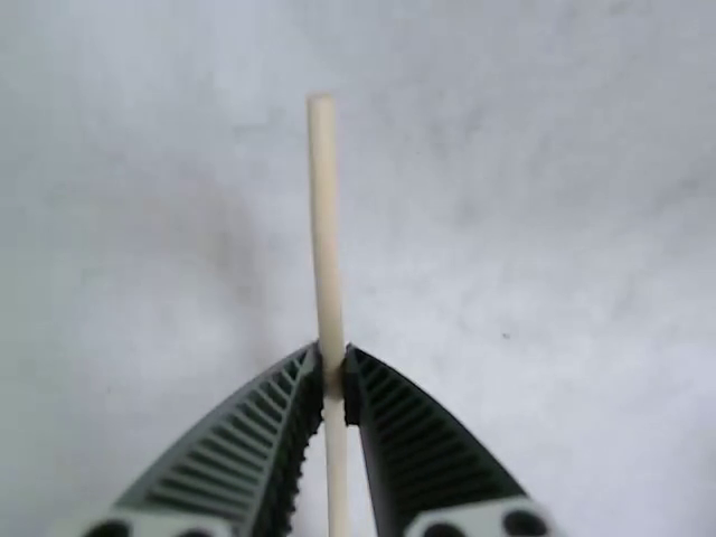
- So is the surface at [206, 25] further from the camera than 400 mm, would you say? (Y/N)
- N.
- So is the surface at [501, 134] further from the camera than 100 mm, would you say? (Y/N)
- Y.
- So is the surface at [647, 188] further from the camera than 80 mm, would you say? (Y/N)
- Y.
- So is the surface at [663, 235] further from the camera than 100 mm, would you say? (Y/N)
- Y.
